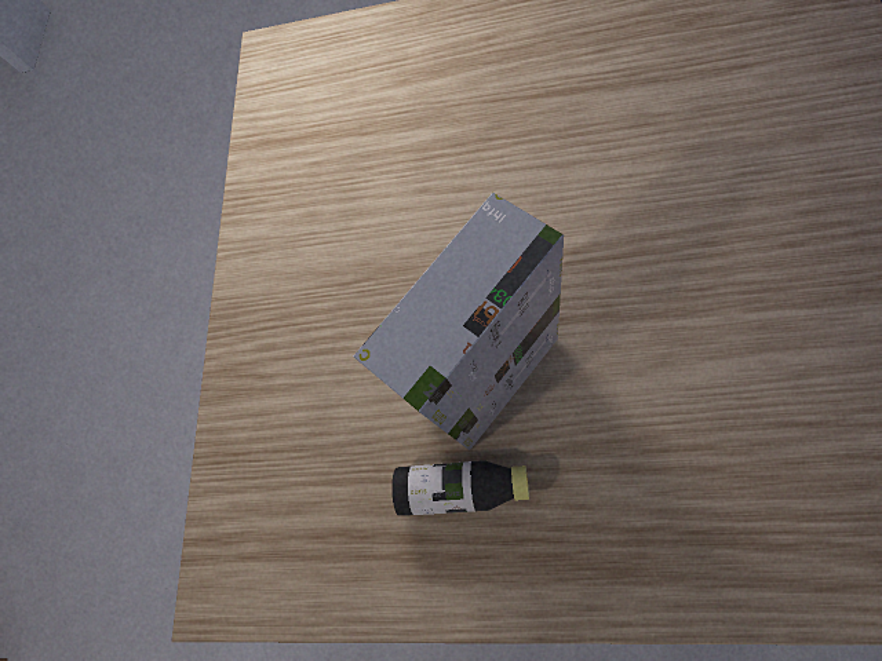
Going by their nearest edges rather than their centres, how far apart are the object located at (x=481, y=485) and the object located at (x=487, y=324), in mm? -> 13
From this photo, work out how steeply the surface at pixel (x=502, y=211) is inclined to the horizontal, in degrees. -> 0
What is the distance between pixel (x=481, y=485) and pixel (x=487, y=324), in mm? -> 200
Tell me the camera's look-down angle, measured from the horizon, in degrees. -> 68
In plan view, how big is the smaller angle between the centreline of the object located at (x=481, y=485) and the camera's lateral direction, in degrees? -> 3
